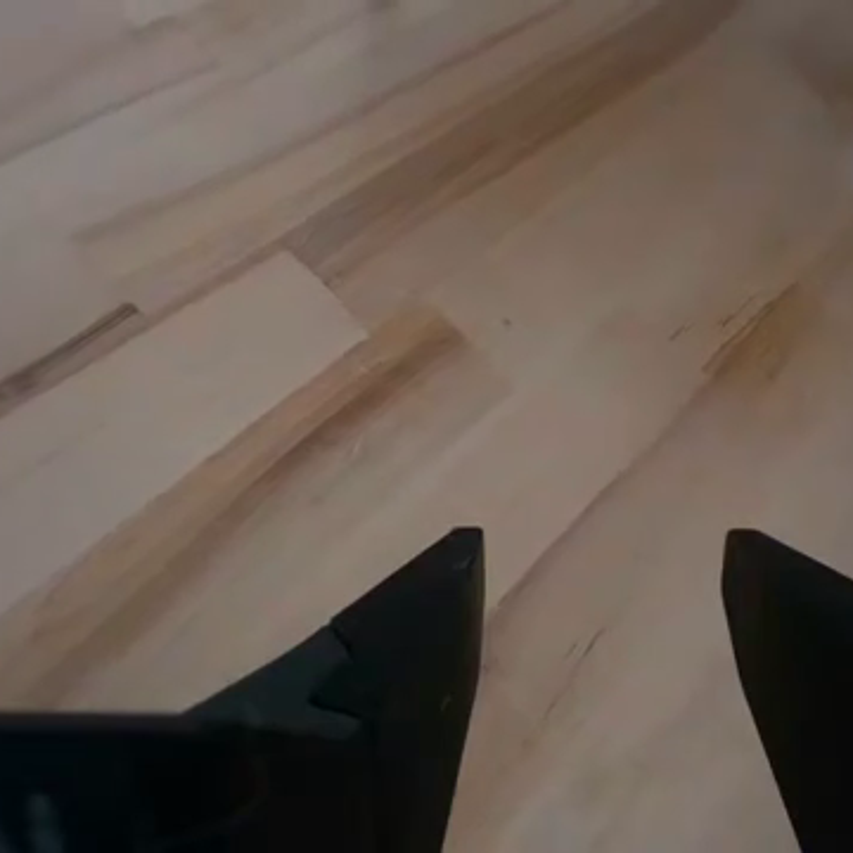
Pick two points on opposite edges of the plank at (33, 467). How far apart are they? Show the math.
Physical size: about 4.3 cm
Edges: (0, 422), (92, 546)
Size in the image = sqrt((92 - 0)^2 + (546 - 422)^2) = 154 px
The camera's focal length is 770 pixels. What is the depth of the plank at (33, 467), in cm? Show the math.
Depth = focal length * physical size / size in the image = 770 * 4.3 / 154 = 21.5 cm
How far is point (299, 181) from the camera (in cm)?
26.8
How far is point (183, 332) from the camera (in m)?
0.237
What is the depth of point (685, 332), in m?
0.303
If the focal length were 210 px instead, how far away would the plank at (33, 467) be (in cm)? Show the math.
Depth = focal length * physical size / size in the image = 210 * 4.3 / 154 = 5.9 cm
